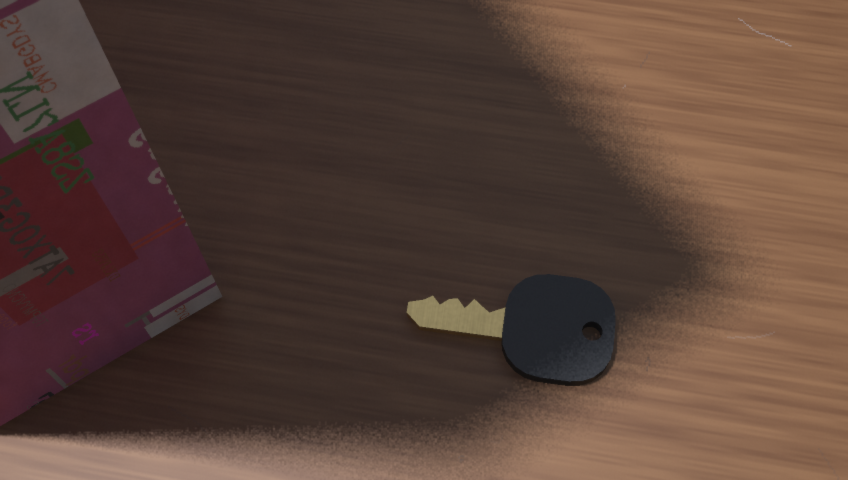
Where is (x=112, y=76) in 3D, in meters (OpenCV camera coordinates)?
(-0.042, -0.022, 0.148)

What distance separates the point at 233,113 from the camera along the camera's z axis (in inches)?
9.42

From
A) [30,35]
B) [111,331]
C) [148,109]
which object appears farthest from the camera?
[148,109]

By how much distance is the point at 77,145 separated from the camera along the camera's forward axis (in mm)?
155

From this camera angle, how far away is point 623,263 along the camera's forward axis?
0.730ft

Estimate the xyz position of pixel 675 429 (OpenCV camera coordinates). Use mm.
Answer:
(48, 36, 208)

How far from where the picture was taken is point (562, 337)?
0.698 ft

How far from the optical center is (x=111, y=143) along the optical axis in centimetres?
15.9

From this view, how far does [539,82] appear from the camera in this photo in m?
0.242

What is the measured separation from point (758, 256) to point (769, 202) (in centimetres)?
1.3

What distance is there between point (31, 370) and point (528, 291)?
96 mm

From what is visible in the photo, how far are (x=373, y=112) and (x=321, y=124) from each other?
12mm

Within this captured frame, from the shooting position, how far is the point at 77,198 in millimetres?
165

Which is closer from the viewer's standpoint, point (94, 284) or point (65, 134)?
point (65, 134)

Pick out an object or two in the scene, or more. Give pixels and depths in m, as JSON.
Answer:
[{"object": "key", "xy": [535, 327], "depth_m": 0.214}]

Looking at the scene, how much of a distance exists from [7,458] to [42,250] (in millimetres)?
58

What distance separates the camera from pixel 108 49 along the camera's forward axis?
247mm

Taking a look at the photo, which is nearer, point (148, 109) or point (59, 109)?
point (59, 109)
